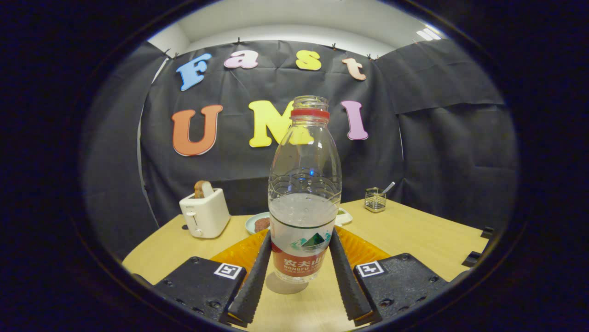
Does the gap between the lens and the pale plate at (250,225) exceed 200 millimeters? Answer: yep
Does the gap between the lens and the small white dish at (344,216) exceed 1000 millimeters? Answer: nope
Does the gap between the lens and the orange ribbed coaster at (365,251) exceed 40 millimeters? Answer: yep
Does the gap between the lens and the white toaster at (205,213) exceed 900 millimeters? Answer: nope
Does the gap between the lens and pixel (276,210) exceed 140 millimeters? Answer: nope
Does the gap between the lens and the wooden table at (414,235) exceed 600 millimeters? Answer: nope
